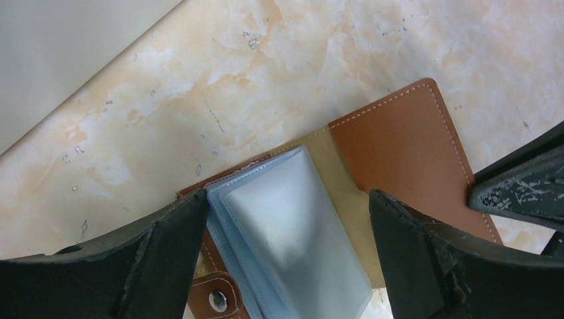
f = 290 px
[request] Along the viewing direction, how far away is the snap button @ (216,300)? Reply in plain English.
[reply] The snap button @ (216,300) lies at roughly 13.9 cm from the camera.
[request] Tell me the distance between the camera and pixel (423,198). Reply in plain English.
[reply] The estimated depth of pixel (423,198) from the camera is 15.5 cm.
[request] For this image, determine the depth of pixel (103,31). Reply in plain English.
[reply] Looking through the camera, pixel (103,31) is about 15.0 cm away.
[request] What is the distance between the camera and pixel (43,234)? Reply in plain English.
[reply] The depth at pixel (43,234) is 13.4 cm.
[request] Guess how far pixel (483,202) is from the lens. Reply in plain English.
[reply] The distance from the camera to pixel (483,202) is 14.3 cm.
